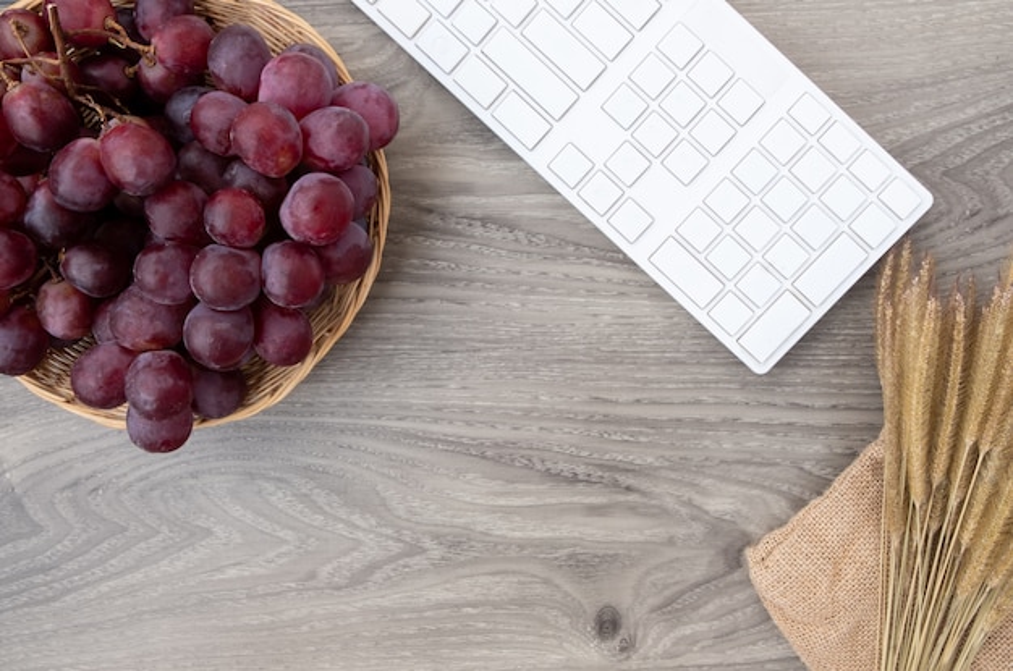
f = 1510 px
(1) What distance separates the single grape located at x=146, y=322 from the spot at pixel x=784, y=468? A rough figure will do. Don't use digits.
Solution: thirty-two centimetres
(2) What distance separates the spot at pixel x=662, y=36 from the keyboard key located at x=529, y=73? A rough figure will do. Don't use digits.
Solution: six centimetres
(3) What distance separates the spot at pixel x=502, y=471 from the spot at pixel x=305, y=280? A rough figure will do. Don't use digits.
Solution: eighteen centimetres
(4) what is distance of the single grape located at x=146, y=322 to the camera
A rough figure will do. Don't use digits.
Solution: sixty-one centimetres
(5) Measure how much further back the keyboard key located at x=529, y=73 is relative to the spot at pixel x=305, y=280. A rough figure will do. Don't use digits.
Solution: nine centimetres
